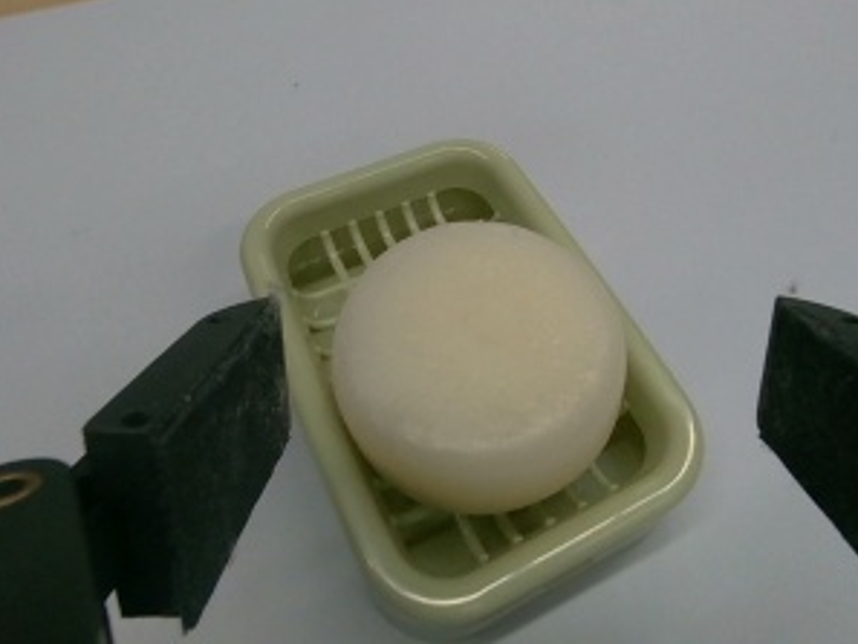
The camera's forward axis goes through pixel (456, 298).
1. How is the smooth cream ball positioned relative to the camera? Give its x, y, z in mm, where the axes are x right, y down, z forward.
(5, 10, 136)
